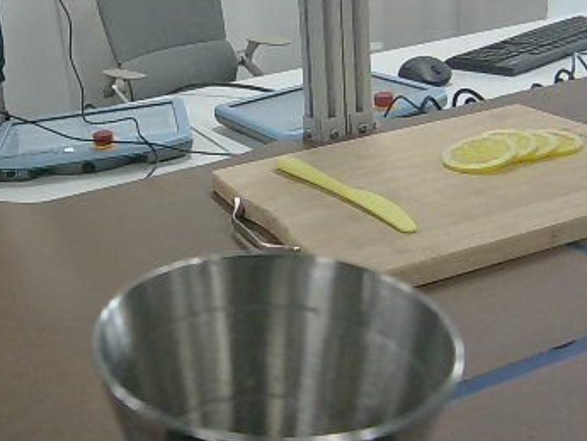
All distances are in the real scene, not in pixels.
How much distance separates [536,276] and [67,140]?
76.8cm

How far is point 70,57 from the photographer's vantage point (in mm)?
2518

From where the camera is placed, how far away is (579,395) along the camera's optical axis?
16.22 inches

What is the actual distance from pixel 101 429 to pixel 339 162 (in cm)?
35.1

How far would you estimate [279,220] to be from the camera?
1.902ft

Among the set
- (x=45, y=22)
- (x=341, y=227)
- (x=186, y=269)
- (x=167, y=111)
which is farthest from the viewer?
(x=45, y=22)

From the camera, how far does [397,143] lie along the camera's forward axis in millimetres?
723

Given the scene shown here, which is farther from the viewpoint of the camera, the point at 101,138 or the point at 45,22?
the point at 45,22

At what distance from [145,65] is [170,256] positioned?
1.891 metres

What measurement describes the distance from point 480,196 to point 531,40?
1034mm

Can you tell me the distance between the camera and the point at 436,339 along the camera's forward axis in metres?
0.208

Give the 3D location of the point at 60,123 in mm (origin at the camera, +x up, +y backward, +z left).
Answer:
(150, -1192, 361)

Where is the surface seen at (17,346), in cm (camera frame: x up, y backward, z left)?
(-7.8, -47.6, 16.8)

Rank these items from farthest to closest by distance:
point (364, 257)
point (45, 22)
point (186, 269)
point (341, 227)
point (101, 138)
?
point (45, 22)
point (101, 138)
point (341, 227)
point (364, 257)
point (186, 269)

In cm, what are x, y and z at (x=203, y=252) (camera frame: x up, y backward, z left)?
(-2.4, -58.0, 6.6)

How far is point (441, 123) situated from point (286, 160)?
0.177 m

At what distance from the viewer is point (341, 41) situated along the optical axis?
0.746 metres

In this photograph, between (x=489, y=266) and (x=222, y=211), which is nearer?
(x=489, y=266)

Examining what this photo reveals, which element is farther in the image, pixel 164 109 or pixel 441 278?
pixel 164 109

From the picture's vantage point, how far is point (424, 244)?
532mm

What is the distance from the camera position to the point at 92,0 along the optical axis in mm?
2493

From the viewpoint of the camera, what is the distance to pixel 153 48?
2422 millimetres

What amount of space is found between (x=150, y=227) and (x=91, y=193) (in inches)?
4.18
